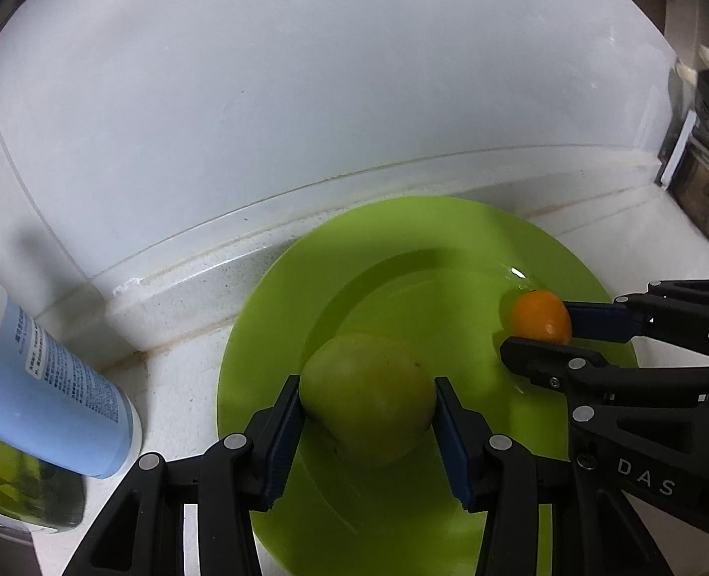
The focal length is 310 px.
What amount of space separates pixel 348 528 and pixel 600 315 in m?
0.157

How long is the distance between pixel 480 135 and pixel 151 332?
0.820ft

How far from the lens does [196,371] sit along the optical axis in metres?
0.162

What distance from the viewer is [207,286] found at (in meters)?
0.159

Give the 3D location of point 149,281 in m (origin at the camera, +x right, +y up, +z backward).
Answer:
(-0.115, 0.006, -0.145)

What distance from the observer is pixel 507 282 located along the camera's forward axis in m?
0.170

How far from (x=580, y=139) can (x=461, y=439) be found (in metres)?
0.316

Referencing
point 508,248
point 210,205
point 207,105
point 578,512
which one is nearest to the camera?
point 578,512

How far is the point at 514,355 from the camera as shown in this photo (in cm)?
13.4

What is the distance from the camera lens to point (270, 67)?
0.330 ft

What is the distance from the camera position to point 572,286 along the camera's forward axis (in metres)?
0.155

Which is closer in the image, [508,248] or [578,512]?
[578,512]

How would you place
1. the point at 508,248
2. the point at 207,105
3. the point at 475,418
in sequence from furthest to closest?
1. the point at 508,248
2. the point at 207,105
3. the point at 475,418

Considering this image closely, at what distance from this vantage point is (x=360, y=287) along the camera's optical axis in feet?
0.527

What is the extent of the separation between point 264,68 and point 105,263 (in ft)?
0.413

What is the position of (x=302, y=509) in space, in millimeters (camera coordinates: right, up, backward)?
(-23, -91, -101)

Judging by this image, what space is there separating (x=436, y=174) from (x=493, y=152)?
5.5 centimetres

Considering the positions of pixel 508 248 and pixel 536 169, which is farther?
pixel 536 169

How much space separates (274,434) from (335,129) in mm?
136

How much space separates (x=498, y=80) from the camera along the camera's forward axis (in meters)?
0.144

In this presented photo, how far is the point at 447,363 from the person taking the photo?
152 millimetres

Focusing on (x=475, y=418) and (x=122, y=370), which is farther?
(x=122, y=370)

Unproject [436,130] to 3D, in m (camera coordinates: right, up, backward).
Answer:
(0.048, 0.096, -0.163)
